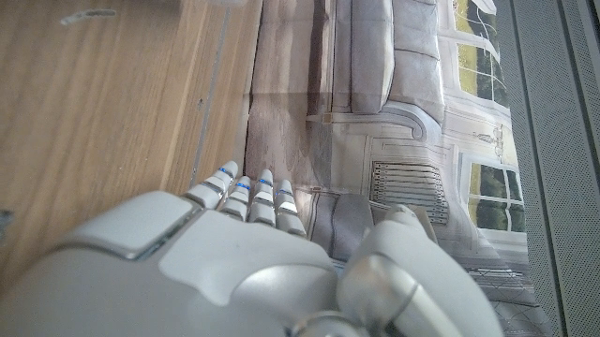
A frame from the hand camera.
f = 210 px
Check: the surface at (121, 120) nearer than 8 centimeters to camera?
Nope.
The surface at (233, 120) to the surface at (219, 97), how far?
Around 144 millimeters.
